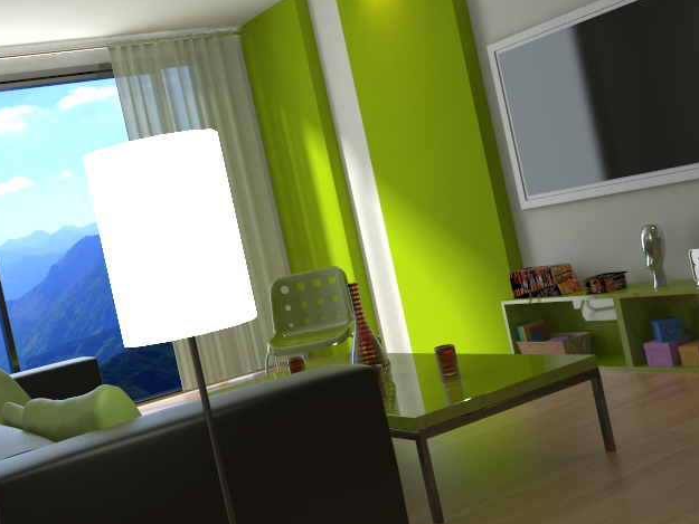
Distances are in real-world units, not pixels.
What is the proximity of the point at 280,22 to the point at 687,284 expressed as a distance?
12.2ft

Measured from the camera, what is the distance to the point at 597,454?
360cm

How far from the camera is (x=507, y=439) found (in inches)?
159

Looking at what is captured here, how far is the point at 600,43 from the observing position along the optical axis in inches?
194

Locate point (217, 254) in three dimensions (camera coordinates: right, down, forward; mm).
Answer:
(-260, -15, 1943)

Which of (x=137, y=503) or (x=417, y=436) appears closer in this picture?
(x=137, y=503)

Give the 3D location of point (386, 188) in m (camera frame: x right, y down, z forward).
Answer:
(0.24, -0.48, 6.51)

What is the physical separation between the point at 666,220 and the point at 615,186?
12.2 inches

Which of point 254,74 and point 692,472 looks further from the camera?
point 254,74

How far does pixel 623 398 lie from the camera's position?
4352 mm

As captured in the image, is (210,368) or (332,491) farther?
(210,368)

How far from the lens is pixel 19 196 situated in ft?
41.4

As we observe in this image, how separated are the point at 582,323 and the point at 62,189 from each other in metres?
9.01

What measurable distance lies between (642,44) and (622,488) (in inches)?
93.7

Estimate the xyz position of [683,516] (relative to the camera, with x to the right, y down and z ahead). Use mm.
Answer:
(921, 705, 2836)

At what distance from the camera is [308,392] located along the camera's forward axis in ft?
8.11

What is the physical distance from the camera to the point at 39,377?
439 cm

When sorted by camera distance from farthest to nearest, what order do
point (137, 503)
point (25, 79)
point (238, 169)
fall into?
point (238, 169) > point (25, 79) > point (137, 503)

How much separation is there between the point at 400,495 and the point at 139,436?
0.74m

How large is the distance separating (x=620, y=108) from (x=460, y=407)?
2.27 meters

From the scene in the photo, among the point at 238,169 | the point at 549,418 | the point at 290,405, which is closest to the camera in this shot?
the point at 290,405

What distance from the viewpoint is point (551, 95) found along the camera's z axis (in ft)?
17.2

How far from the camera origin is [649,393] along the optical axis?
4342mm
